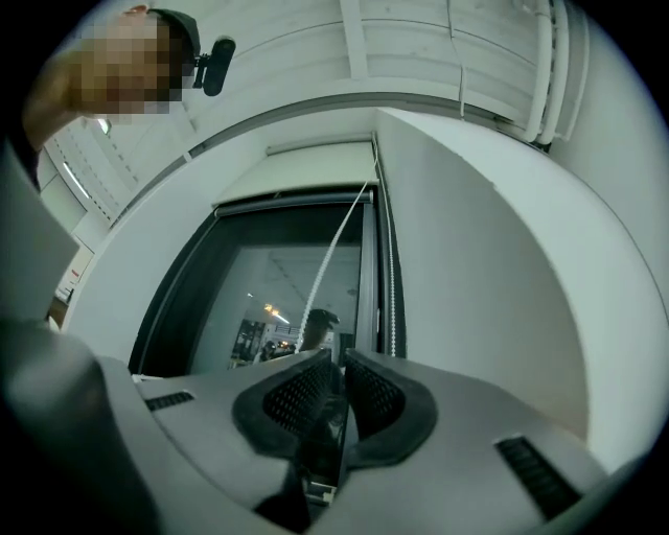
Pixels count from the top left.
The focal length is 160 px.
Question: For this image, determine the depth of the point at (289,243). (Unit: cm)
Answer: About 45.0 cm from the camera.

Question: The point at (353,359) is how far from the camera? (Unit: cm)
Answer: The depth is 8.8 cm.

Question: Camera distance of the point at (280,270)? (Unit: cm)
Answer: That's 40.5 cm.

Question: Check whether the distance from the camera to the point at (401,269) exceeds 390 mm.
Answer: No.

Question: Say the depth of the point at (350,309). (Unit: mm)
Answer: About 328 mm.

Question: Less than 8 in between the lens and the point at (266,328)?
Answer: No.

